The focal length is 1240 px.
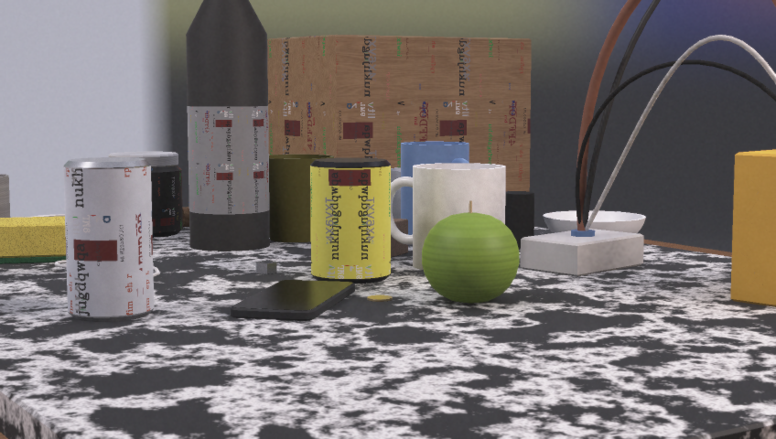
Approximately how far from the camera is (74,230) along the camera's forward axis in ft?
3.09

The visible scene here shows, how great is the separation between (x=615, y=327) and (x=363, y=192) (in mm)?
288

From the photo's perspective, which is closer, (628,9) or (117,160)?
(117,160)

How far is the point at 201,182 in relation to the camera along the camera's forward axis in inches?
52.50

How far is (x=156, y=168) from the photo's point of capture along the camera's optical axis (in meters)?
1.44

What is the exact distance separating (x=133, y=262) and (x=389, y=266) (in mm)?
277

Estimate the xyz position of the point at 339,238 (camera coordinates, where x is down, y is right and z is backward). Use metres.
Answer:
(0.017, -0.043, -1.113)

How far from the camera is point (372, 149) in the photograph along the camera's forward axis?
3511 millimetres

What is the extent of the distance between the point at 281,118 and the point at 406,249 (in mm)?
2444

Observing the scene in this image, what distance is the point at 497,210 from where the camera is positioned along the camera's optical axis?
1195mm

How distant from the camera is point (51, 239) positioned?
4.100ft

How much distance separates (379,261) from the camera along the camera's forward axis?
1125 millimetres

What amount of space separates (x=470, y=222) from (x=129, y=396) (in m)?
0.37

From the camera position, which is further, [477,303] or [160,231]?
[160,231]

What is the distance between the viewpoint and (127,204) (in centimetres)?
93.9

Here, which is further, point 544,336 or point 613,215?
point 613,215

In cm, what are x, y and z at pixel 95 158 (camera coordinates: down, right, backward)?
(-4.8, -22.9, -97.3)
